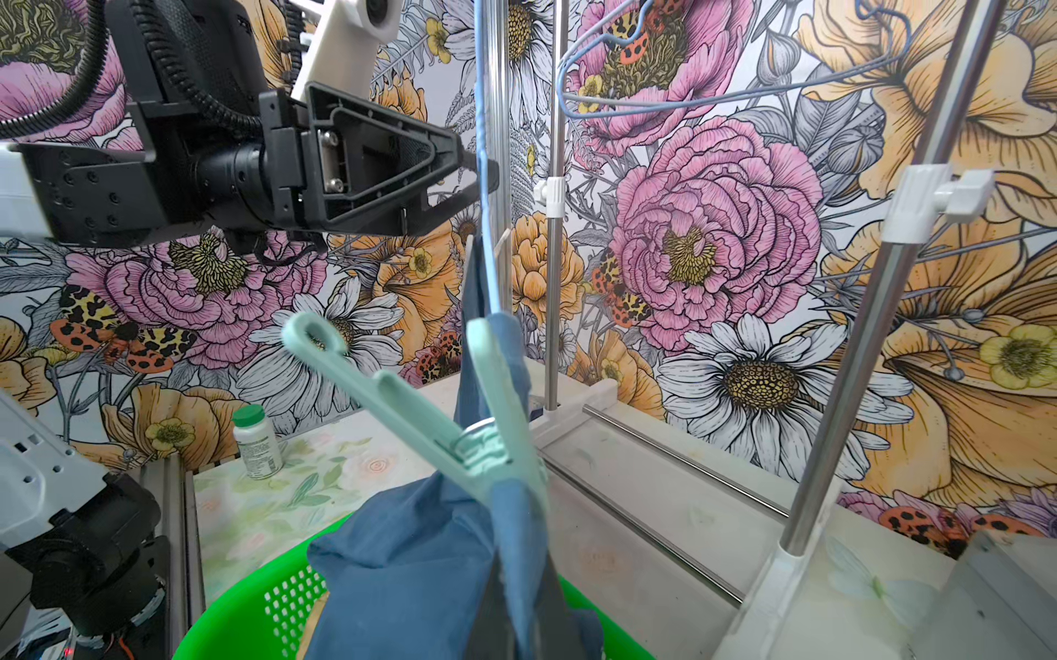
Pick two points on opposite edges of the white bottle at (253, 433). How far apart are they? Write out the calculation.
Real span ≈ 11.0 cm
Edge pixels: (244, 407), (269, 476)
Span in the image = sqrt((269 - 244)^2 + (476 - 407)^2) = 73 px
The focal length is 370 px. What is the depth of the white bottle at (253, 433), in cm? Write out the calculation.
Distance from the camera = focal length * real span / span in the image = 370 * 11.0 / 73 = 55.8 cm
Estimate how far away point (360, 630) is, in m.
0.266
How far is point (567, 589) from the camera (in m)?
0.328
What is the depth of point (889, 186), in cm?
43.4
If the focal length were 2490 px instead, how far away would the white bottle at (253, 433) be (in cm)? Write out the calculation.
Distance from the camera = focal length * real span / span in the image = 2490 * 11.0 / 73 = 375.2 cm
